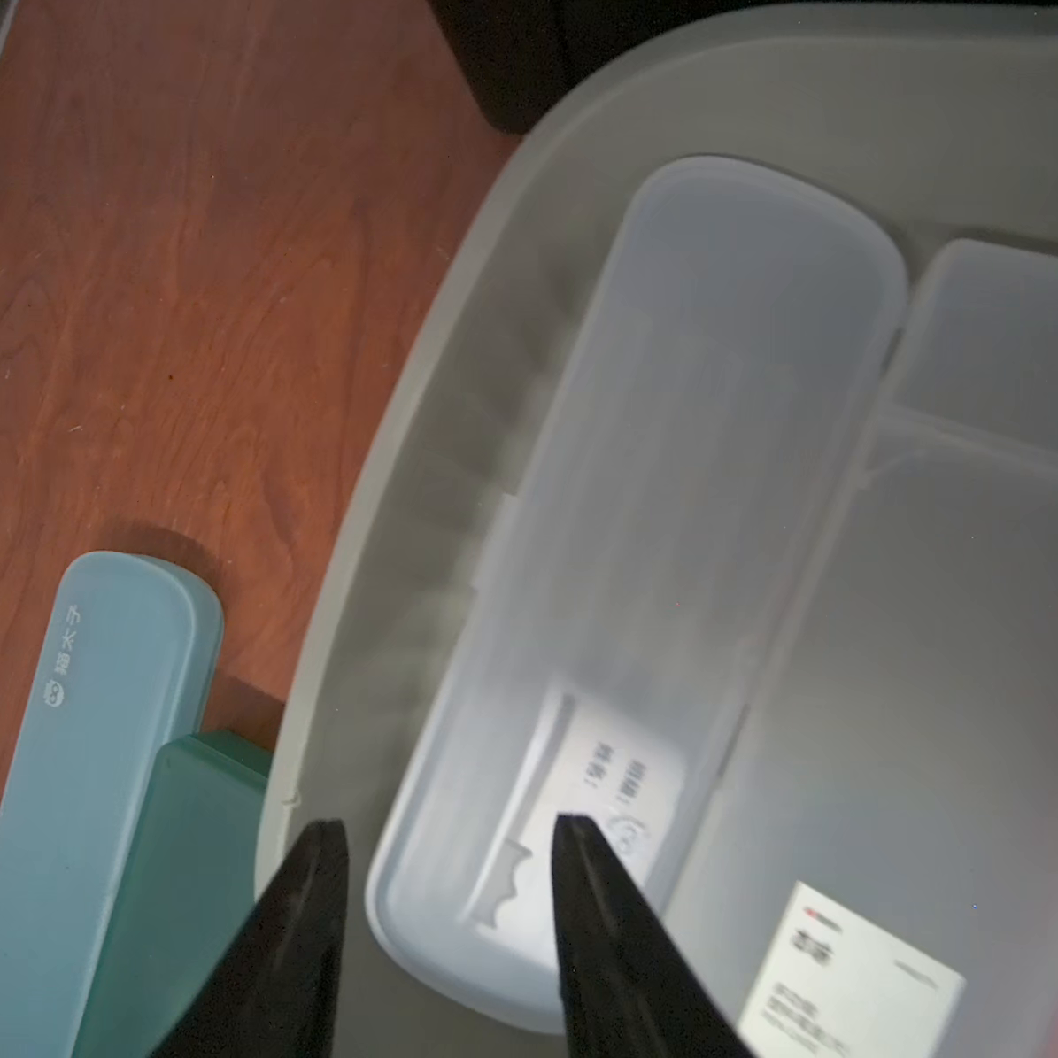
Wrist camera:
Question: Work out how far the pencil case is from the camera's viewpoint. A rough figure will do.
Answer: Around 16 centimetres

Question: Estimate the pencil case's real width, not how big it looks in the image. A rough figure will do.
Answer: Around 7 centimetres

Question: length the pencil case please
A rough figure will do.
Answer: Around 22 centimetres

